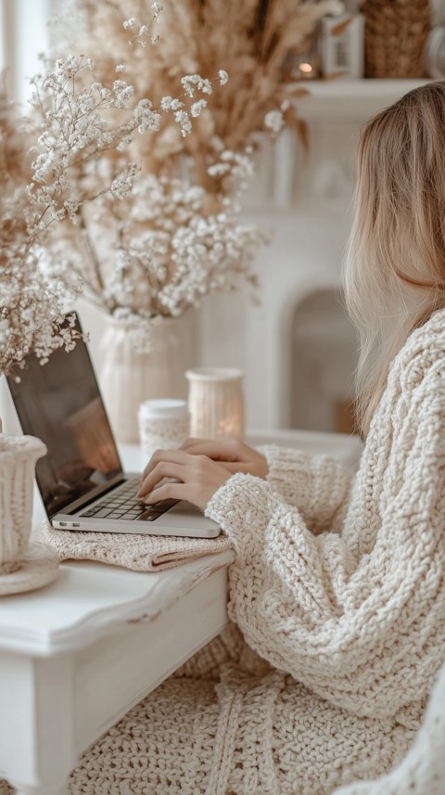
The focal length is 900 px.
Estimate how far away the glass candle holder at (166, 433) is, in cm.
145.4
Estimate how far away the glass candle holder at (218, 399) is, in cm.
161.9
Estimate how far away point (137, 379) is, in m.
1.72
